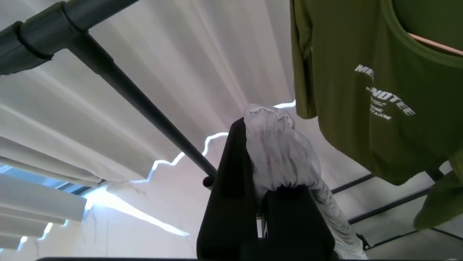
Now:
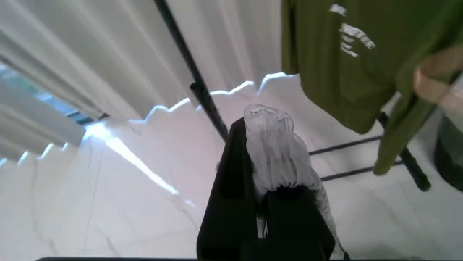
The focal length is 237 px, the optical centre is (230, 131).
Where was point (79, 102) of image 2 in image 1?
[74, 175]
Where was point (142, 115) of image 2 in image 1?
[144, 175]
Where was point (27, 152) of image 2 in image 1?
[25, 237]
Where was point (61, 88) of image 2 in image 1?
[53, 167]
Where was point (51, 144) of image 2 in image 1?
[51, 223]
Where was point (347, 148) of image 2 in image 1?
[371, 177]
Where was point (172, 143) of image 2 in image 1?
[181, 200]
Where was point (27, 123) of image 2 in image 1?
[21, 211]
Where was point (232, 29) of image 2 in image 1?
[223, 74]
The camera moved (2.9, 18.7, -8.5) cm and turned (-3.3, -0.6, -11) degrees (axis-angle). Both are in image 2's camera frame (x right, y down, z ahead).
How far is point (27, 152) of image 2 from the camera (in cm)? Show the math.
In image 1: (25, 237)
Lens distortion: small
Corrected for the turn = (25, 237) rotated by (3.3, 0.6, 11) degrees = (18, 181)
Disparity in y = 181 - 152 = 29 px
Pixels from centre = 181 - 131 = 50 px
Depth = (focal length * move down - pixels from centre * move ahead) / disparity = (237 * 18.7 - 50 * (-8.5)) / 29 = (4431.9 - (-425)) / 29 = 4856.9 / 29 = 167.5 cm
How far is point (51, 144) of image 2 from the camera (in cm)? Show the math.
In image 1: (51, 223)
Lens distortion: small
Corrected for the turn = (51, 223) rotated by (3.3, 0.6, 11) degrees = (45, 173)
Disparity in y = 173 - 144 = 29 px
Pixels from centre = 173 - 131 = 42 px
Depth = (focal length * move down - pixels from centre * move ahead) / disparity = (237 * 18.7 - 42 * (-8.5)) / 29 = (4431.9 - (-357)) / 29 = 4788.9 / 29 = 165.1 cm
